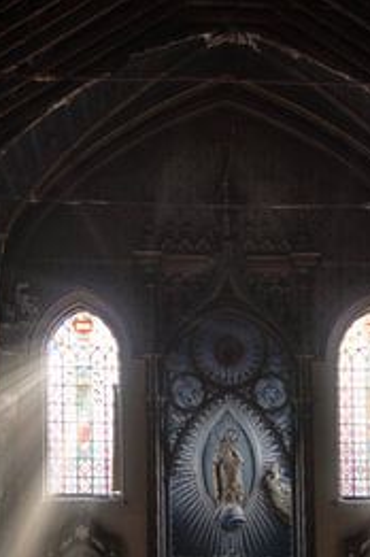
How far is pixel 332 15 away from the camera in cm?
1687

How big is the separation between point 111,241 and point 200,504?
4.80 meters

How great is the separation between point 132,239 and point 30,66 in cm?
495

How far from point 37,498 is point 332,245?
667 centimetres

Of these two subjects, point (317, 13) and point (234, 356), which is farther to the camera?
point (234, 356)

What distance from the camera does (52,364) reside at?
834 inches

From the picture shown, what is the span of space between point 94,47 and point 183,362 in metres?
6.31

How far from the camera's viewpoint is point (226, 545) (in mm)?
20644

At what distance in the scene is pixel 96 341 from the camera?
21.3 m

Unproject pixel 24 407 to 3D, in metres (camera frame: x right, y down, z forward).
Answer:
(-2.73, 2.19, 20.79)

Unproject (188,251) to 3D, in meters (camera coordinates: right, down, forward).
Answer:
(0.06, -0.46, 21.04)

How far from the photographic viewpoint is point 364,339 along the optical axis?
21.2 m

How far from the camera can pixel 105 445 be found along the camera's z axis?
20987mm

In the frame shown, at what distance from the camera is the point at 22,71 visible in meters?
16.8

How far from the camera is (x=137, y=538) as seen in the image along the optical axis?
20.5 metres

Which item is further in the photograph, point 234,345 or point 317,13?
point 234,345

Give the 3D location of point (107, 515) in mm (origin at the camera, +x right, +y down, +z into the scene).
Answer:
(-1310, 4010, 20578)

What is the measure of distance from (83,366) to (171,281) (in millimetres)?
2124

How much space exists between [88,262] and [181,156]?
2483 mm

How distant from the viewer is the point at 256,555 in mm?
20657
